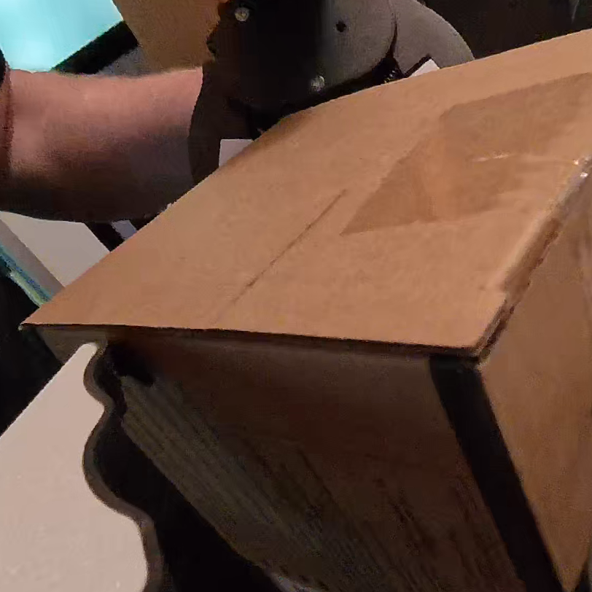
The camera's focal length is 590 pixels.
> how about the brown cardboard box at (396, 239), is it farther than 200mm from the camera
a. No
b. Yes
a
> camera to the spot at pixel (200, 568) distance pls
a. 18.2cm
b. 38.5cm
b
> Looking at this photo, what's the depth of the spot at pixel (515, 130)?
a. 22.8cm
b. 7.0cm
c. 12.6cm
c
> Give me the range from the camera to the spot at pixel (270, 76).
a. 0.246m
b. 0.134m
a
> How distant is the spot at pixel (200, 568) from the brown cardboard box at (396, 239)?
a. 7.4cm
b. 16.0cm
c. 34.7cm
c
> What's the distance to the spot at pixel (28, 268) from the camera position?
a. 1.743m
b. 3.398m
a
